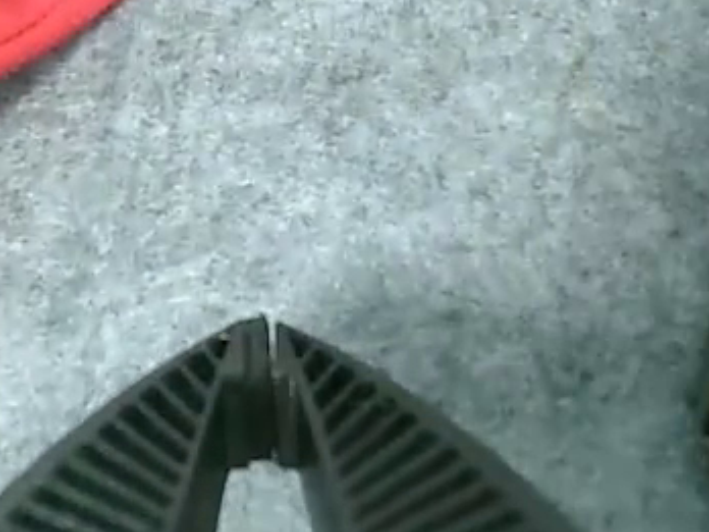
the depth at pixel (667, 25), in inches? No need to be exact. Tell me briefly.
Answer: 6 in, roughly.
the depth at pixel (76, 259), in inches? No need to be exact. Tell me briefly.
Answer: 6 in, roughly.
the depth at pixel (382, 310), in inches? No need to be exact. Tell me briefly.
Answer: 6 in, roughly.
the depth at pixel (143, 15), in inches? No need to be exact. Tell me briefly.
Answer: 7 in, roughly.
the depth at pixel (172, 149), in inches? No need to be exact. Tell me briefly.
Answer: 6 in, roughly.
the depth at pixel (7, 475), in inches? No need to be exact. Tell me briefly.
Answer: 6 in, roughly.
